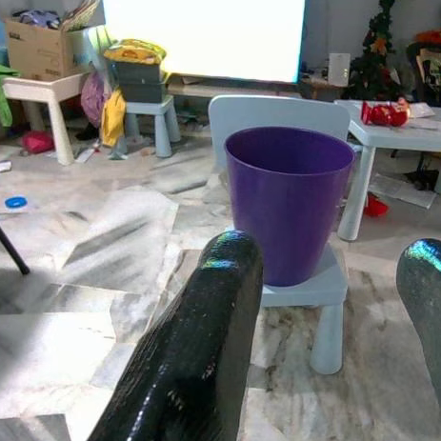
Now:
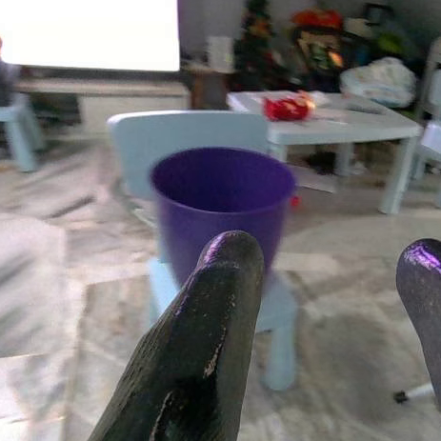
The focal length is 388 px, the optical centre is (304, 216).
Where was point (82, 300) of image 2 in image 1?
[175, 260]
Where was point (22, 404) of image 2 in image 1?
[114, 326]
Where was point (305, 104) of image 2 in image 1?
[402, 111]
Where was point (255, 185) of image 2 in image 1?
[324, 167]
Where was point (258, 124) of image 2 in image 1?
[340, 116]
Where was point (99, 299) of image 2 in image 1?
[188, 262]
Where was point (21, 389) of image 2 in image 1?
[116, 315]
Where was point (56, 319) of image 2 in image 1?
[153, 270]
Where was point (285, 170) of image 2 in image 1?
[350, 153]
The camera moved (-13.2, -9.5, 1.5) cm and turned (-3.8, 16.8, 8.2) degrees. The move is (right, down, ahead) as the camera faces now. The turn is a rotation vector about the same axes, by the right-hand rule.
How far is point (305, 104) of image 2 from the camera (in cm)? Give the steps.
In image 1: (402, 111)
Lens distortion: small
With the camera's turn undone = (402, 111) rotated by (3.8, -16.8, -8.2) degrees = (270, 81)
Shift in x = 270 − 305 = -35 px
Pixels from centre = 270 − 304 = -34 px
Depth = (focal length × move right − pixels from centre × move ahead) ÷ shift = (388 × (-13.2) − (-34) × 1.5) ÷ (-35) = (-5121.6 − (-51)) ÷ (-35) = -5070.6 ÷ (-35) = 144.9 cm
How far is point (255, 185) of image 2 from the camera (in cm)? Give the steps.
In image 1: (324, 167)
Lens distortion: small
With the camera's turn undone = (324, 167) rotated by (3.8, -16.8, -8.2) degrees = (199, 144)
Shift in x = 199 − 255 = -56 px
Pixels from centre = 199 − 304 = -105 px
Depth = (focal length × move right − pixels from centre × move ahead) ÷ shift = (388 × (-13.2) − (-105) × 1.5) ÷ (-56) = (-5121.6 − (-157.5)) ÷ (-56) = -4964.1 ÷ (-56) = 88.6 cm
